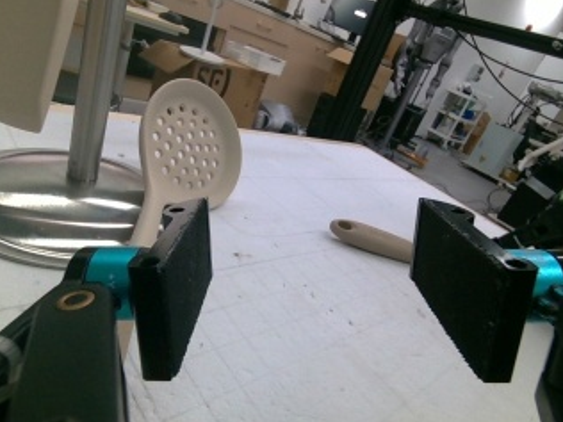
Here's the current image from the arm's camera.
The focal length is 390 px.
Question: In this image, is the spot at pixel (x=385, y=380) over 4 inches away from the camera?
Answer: Yep

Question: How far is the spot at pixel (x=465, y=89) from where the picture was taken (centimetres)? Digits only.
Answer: 470.1

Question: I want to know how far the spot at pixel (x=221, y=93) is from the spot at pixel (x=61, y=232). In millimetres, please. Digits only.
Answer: 1786

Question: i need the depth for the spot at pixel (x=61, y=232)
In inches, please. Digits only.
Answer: 8.6

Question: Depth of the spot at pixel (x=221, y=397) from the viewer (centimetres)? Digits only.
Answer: 17.1

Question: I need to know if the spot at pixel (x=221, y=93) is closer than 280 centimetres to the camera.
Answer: Yep

